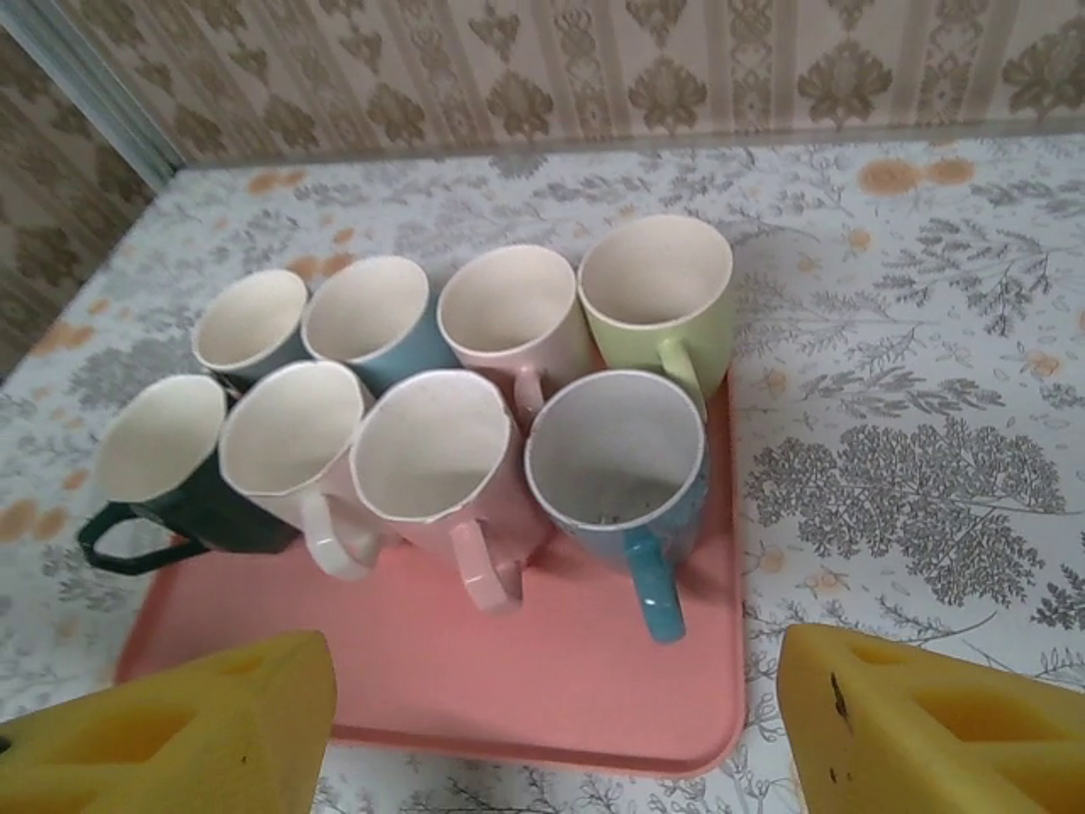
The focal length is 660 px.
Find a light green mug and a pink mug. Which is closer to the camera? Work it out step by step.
Light green mug: at (656, 297), depth ≈ 39.3 cm
Pink mug: at (438, 448), depth ≈ 35.6 cm
Depths: 35.6 < 39.3
Closer: pink mug
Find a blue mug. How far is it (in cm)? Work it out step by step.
Location: (370, 317)
Edge pixels: (308, 350), (434, 305)
Apparent span = √((434 − 308)² + (350 − 305)²) = 134 px
Physical span ≈ 7.9 cm
Distance = focal length × physical span ÷ apparent span = 660 × 7.9 ÷ 134 = 38.9 cm
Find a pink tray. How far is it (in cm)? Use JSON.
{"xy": [563, 682], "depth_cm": 34.4}
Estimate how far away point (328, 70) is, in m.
0.65
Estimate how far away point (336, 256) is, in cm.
60.5
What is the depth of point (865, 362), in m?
0.41
